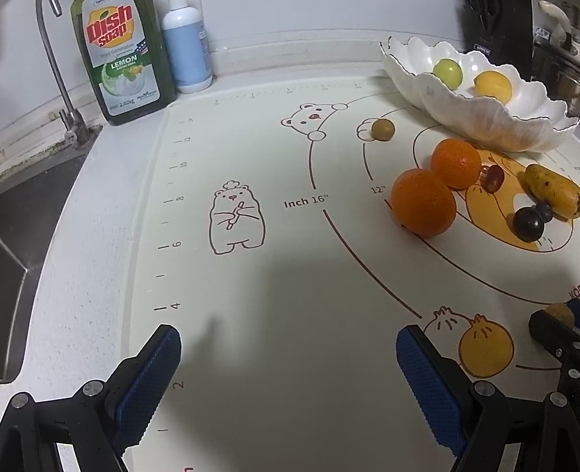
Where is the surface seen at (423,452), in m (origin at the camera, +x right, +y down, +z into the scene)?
(0.067, 0.107, 0.107)

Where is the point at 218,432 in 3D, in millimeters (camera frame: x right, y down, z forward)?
(-36, 98, 121)

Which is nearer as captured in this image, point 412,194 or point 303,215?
point 412,194

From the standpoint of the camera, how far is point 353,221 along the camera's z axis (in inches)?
8.14

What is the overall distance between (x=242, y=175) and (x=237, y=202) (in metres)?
0.03

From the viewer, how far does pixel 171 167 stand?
0.869ft

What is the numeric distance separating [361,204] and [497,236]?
11.6 centimetres

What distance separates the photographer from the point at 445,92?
0.756 ft

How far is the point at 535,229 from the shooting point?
0.17 metres

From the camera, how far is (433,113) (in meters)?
0.27

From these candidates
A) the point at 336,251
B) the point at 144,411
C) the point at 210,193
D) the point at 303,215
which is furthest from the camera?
the point at 210,193

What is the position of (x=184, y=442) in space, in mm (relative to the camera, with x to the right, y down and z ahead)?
(-54, 105, 117)

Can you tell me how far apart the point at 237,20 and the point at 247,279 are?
43.3cm

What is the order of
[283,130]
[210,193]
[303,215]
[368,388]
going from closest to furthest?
1. [368,388]
2. [303,215]
3. [210,193]
4. [283,130]

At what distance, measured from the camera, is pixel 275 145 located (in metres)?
0.28

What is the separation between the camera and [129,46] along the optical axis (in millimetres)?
277

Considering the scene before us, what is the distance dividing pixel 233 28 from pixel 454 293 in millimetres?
482

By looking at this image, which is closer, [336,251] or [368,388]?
[368,388]

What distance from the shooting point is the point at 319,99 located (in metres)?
0.34

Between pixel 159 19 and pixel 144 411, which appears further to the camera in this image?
pixel 159 19

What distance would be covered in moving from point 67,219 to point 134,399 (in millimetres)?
249

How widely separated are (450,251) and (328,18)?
1.477 ft

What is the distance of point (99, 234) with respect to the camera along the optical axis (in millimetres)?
215
